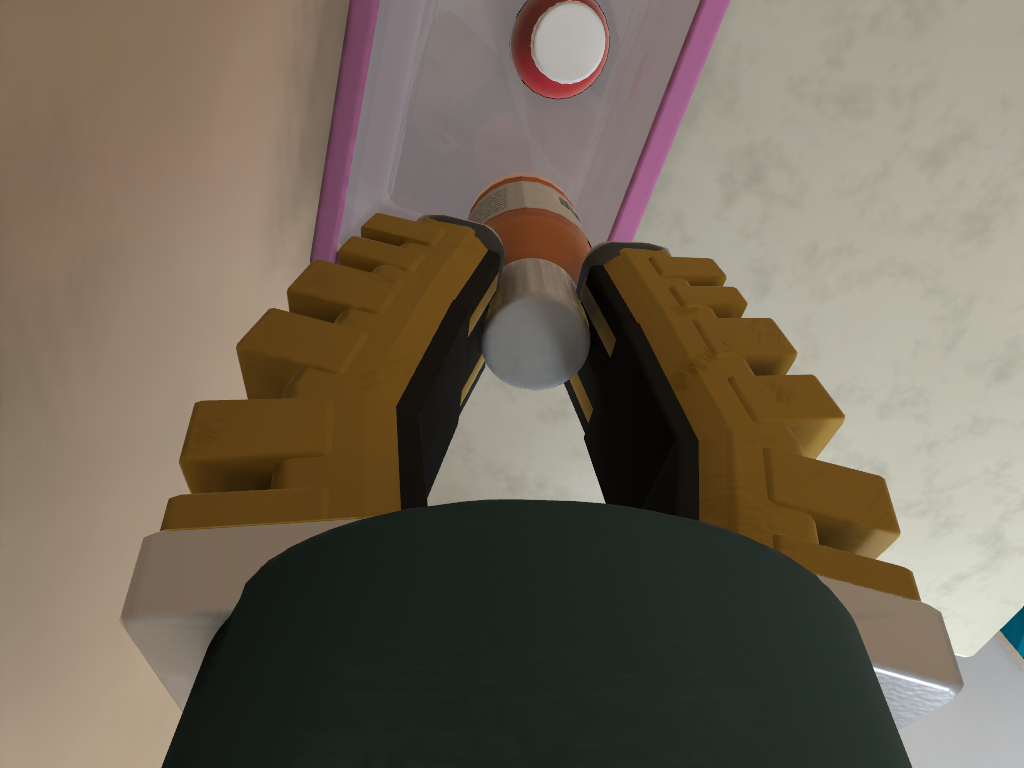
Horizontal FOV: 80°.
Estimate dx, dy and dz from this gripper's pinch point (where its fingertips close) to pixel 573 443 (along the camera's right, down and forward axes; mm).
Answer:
(30, 44, 221)

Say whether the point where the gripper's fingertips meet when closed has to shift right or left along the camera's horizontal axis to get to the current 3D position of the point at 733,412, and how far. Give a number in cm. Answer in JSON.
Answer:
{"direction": "right", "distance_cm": 2.6}

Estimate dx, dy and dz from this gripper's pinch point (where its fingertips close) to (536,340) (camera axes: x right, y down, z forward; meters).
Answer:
(0.000, 0.003, -0.008)

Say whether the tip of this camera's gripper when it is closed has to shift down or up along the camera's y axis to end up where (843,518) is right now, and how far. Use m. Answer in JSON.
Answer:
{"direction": "down", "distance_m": 0.026}

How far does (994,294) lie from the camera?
0.979 ft

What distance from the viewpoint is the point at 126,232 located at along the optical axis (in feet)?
0.383

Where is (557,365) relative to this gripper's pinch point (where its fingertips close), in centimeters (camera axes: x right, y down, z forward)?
(0.4, 0.7, -0.5)

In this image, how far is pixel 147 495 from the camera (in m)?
0.161

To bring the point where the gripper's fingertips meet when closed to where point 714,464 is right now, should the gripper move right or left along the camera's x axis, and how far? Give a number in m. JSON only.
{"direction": "right", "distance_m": 0.022}

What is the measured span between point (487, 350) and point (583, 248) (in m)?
0.038

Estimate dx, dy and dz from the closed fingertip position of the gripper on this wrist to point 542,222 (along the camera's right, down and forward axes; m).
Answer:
(0.002, -0.024, 0.012)

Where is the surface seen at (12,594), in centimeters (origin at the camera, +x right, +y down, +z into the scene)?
(-9.1, 3.8, 11.1)

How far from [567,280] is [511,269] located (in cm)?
1.1

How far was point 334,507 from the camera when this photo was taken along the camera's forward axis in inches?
2.52

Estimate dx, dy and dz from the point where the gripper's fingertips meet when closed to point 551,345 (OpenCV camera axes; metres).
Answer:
(0.003, 0.003, -0.007)

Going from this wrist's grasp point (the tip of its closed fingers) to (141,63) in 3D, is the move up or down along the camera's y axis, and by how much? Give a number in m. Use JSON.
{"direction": "up", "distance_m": 0.046}

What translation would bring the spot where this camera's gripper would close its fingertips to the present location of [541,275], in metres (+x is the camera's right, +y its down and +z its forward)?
(0.001, -0.010, -0.004)

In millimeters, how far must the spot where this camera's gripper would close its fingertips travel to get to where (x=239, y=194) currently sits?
104

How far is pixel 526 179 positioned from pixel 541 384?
2.85 inches

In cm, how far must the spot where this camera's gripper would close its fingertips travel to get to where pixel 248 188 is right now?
10.9
